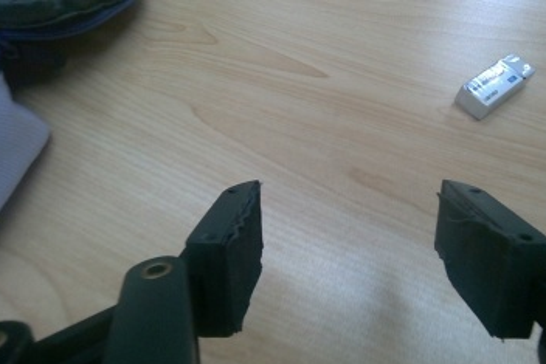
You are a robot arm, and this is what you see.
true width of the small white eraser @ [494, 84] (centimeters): 1.9
